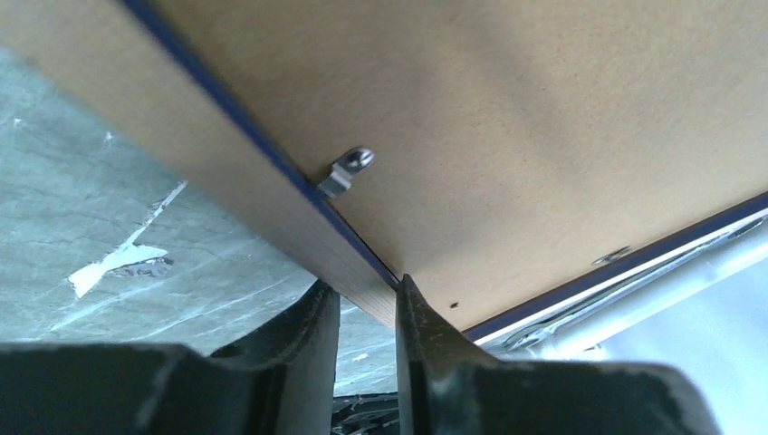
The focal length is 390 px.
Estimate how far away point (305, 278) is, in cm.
15.7
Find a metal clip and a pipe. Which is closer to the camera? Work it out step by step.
Metal clip: at (356, 160), depth: about 9.6 cm
Pipe: at (732, 257), depth: about 32.9 cm
Compare the depths: 9.6 < 32.9
Closer: metal clip
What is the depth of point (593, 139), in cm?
12.4
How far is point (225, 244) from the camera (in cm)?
12.1
